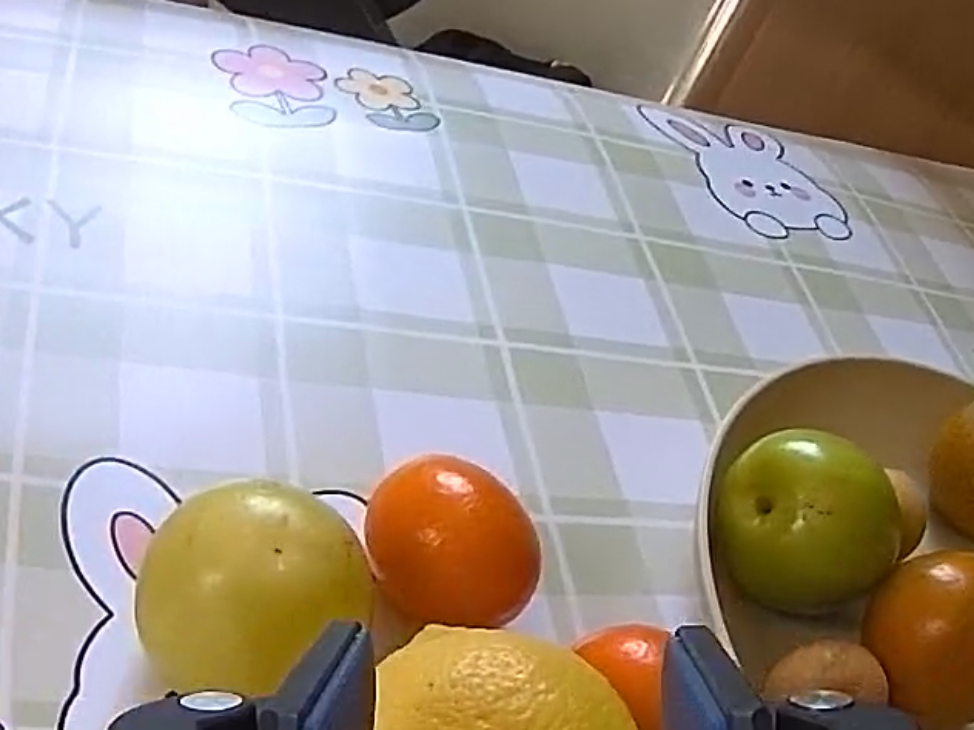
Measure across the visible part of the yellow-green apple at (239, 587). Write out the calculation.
Real span ≈ 4.5 cm
Opposite edges: (134, 587), (373, 587)
Span in the image = 373 − 134 = 239 px
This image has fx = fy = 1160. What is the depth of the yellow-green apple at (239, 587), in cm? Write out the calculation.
Distance from the camera = focal length × real span / span in the image = 1160 × 4.5 / 239 = 21.8 cm
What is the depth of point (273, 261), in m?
0.323
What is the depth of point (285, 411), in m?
0.286
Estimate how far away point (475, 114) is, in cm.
42.0
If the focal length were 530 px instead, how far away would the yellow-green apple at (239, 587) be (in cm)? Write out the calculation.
Distance from the camera = focal length × real span / span in the image = 530 × 4.5 / 239 = 10.0 cm
